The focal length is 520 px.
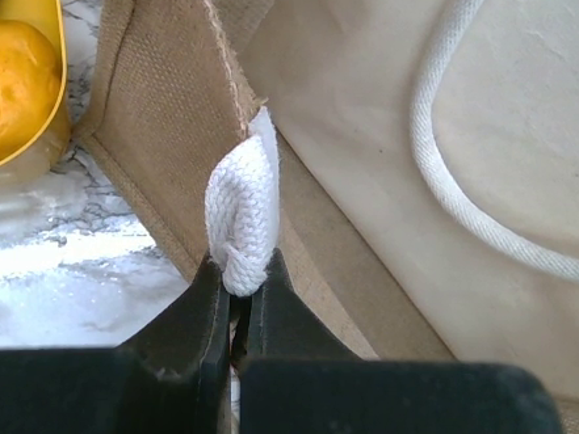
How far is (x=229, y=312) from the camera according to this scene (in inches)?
3.83

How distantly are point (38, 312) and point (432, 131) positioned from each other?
271 millimetres

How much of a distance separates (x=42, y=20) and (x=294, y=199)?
218 millimetres

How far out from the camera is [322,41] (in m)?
0.30

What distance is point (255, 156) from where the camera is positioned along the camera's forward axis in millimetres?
103

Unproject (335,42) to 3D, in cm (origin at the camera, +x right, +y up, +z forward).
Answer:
(2.6, 10.0, 29.1)

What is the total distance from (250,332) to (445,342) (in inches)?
13.29

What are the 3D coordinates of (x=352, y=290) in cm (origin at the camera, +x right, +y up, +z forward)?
(4.7, -5.5, 38.9)

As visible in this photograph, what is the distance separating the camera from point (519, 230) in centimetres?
28.0

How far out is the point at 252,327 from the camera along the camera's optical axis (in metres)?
0.09

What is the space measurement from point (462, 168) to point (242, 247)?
0.21 metres

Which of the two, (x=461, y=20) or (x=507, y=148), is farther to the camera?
(x=507, y=148)

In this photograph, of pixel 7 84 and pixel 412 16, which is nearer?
pixel 412 16

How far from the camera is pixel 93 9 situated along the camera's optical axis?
0.36 metres

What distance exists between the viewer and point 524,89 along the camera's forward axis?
24.5cm

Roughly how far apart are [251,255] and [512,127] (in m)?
0.20

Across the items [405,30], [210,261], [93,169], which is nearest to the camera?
[210,261]

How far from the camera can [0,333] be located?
32.4 cm

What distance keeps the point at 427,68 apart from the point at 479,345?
0.20 meters

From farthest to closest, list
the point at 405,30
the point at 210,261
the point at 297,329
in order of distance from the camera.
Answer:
the point at 405,30, the point at 210,261, the point at 297,329

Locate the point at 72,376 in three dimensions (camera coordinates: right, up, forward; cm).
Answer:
(-1.4, -1.0, 3.3)

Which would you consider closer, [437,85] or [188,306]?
[188,306]

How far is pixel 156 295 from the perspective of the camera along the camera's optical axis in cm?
35.3
